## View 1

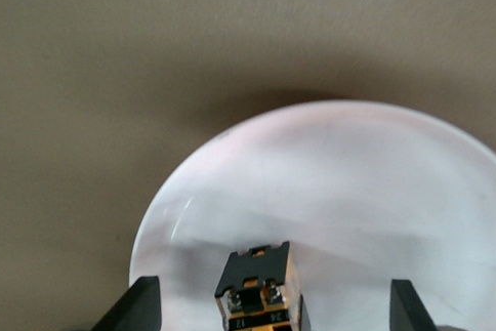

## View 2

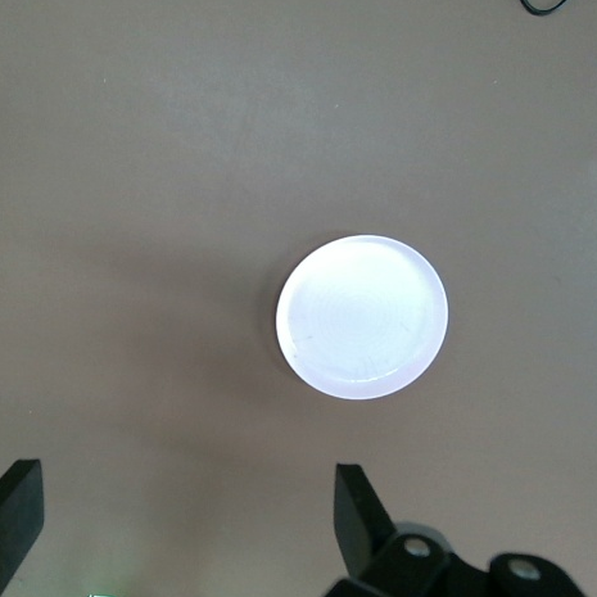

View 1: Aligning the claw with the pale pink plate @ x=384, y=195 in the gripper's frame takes 5 centimeters to the right and 4 centimeters up.
